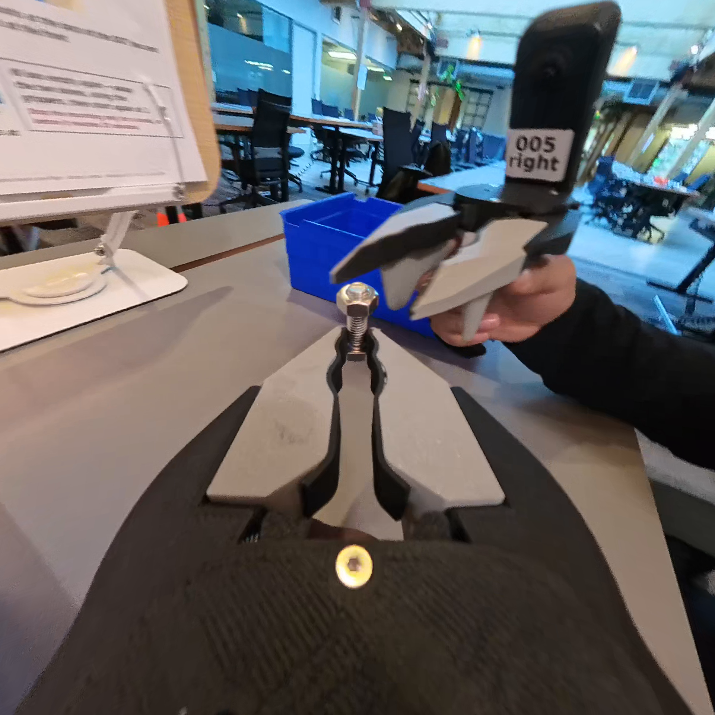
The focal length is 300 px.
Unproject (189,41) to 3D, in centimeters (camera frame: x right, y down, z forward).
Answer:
(-16.6, -31.1, 29.5)

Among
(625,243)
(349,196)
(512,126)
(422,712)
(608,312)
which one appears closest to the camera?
(422,712)

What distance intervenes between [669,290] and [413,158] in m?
3.878

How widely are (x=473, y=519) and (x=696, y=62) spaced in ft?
27.303

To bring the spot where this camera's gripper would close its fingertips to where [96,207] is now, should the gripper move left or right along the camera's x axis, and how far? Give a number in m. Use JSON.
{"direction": "left", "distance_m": 0.223}

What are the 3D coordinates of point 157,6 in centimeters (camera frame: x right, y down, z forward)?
(-17.8, -31.2, 26.7)

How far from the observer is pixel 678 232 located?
490.4 cm

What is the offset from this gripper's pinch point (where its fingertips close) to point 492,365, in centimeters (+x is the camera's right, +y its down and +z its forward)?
(16.3, 2.4, 21.0)

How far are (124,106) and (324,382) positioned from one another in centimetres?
34.7

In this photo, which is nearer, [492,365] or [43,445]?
[43,445]

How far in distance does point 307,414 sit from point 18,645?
192 millimetres

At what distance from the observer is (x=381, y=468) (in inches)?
2.82

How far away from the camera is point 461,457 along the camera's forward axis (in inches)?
2.87

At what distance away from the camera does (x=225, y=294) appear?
39.9 centimetres

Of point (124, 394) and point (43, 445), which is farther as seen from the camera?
point (124, 394)

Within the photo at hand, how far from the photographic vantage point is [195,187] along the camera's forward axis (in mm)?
340

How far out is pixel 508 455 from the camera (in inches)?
2.89

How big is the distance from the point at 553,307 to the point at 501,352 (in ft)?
0.567

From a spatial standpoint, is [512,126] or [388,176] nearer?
[512,126]

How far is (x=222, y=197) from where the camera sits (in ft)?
11.253

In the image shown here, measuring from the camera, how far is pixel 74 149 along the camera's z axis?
24.5 centimetres

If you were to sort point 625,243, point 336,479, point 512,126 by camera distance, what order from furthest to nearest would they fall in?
point 625,243, point 512,126, point 336,479

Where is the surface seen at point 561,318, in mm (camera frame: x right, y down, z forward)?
(188, -36, 277)

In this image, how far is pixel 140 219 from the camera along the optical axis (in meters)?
2.628

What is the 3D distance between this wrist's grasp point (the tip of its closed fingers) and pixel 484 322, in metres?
0.113

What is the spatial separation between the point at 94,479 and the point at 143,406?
6.3 centimetres

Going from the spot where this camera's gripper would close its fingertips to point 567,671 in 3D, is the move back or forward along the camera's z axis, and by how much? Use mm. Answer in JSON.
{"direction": "back", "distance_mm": 113}
